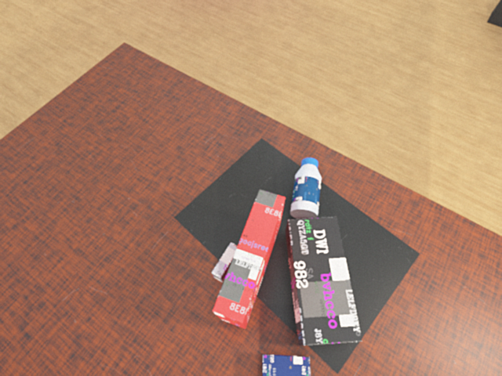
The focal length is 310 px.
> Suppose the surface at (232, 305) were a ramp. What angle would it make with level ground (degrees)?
0
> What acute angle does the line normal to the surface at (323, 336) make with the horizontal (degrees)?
90
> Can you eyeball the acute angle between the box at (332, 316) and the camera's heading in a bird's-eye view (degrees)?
2
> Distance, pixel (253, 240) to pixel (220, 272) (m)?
0.10
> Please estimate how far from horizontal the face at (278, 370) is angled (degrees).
0
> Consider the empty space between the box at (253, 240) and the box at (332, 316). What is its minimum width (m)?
0.01
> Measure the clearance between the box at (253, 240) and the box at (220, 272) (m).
0.01
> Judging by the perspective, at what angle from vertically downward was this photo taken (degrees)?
27
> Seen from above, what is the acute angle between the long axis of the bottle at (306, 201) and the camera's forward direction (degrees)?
12
